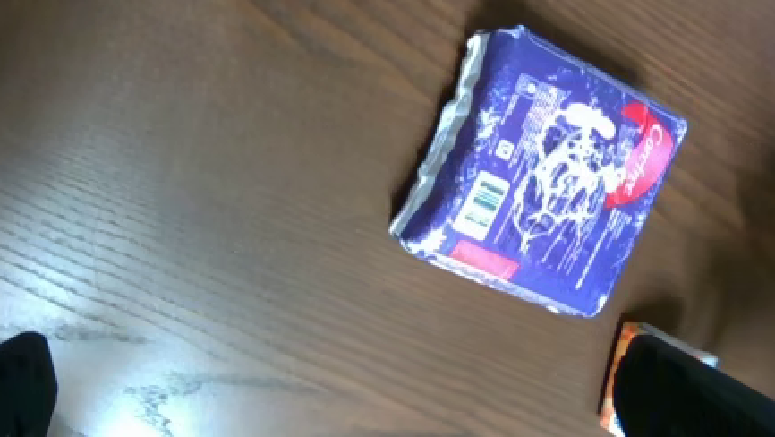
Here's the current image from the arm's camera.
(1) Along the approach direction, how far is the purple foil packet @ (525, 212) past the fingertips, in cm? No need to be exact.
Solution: ~19 cm
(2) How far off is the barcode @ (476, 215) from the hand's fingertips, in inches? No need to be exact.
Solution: ~8 in
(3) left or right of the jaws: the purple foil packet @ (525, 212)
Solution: right
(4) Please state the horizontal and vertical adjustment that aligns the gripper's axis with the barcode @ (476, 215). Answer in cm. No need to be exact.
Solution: right 7 cm; down 8 cm
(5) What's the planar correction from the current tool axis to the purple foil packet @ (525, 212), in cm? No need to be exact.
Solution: right 10 cm; down 8 cm
